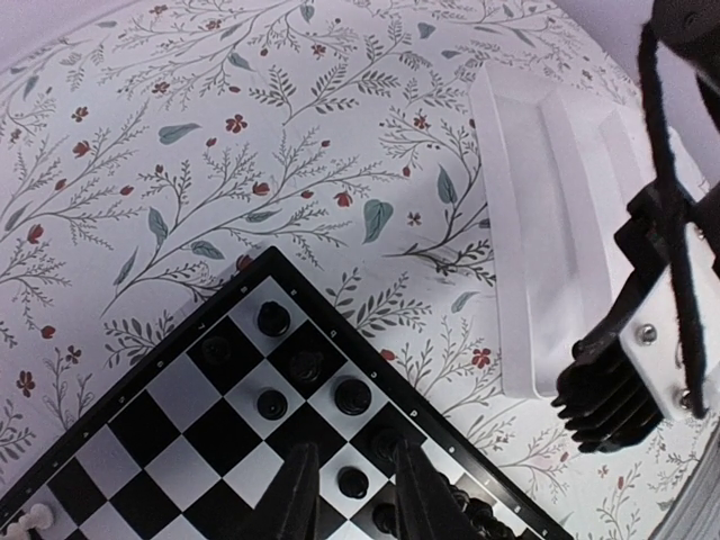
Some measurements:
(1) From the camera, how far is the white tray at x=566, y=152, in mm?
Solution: The white tray at x=566, y=152 lies at roughly 300 mm from the camera.
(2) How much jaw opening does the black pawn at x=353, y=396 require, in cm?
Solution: The estimated width of the black pawn at x=353, y=396 is 1.9 cm.
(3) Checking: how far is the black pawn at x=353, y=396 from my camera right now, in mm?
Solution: The black pawn at x=353, y=396 sits 194 mm from the camera.
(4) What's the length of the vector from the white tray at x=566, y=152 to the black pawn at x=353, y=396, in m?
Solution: The distance separating the white tray at x=566, y=152 and the black pawn at x=353, y=396 is roughly 0.276 m.
